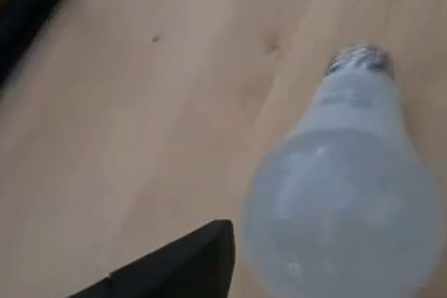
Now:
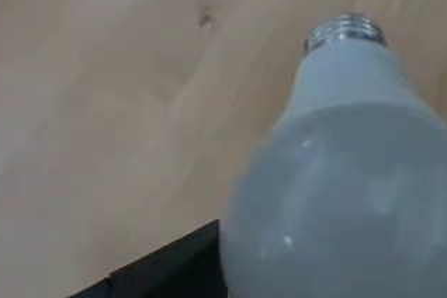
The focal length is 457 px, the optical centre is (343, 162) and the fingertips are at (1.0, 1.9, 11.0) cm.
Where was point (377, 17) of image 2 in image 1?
[409, 30]
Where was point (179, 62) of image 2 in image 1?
[255, 83]
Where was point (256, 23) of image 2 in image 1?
[312, 45]
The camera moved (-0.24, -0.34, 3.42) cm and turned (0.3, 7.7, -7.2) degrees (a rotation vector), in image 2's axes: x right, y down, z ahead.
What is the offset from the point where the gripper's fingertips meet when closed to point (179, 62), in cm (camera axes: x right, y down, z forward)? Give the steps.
Same point in image 1: (255, 83)
Lens distortion: small
Without the rotation = (255, 83) rotated by (-0.3, -7.7, 7.2) degrees = (201, 68)
Disparity in x = 201 - 179 = 22 px
Pixels from centre = 201 - 343 = -142 px
Depth = (focal length * move right - pixels from centre * move ahead) / disparity = (457 * (-0.24) - (-142) * 3.42) / 22 = (-109.68 - (-485.64)) / 22 = 375.96 / 22 = 17.1 cm
Right of the camera = (x - centre x) * depth / focal length = (179 - 343) * 17.1 / 457 = -6.1 cm
Down from the camera = (y - centre y) * depth / focal length = (62 - 162) * 17.1 / 457 = -3.7 cm
From the fingertips = (right, down, depth) - fingertips = (-6.1, -3.7, 17.1) - (1.0, 1.9, 11.0) = (-7.1, -5.6, 6.1) cm
Between the fingers? no
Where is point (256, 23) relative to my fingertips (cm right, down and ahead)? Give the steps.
Same point in image 1: (312, 45)
Lens distortion: small
Without the rotation = (312, 45) rotated by (-0.3, -7.7, 7.2) degrees = (265, 39)
Disparity in y = 39 - 23 = 16 px
Pixels from centre = 39 - 162 = -123 px
Depth = (focal length * move down - pixels from centre * move ahead) / disparity = (457 * (-0.34) - (-123) * 3.42) / 16 = (-155.38 - (-420.66)) / 16 = 265.28 / 16 = 16.6 cm
Right of the camera = (x - centre x) * depth / focal length = (256 - 343) * 16.6 / 457 = -3.2 cm
Down from the camera = (y - centre y) * depth / focal length = (23 - 162) * 16.6 / 457 = -5.0 cm
From the fingertips = (right, down, depth) - fingertips = (-3.2, -5.0, 16.6) - (1.0, 1.9, 11.0) = (-4.2, -6.9, 5.6) cm
Between the fingers? no
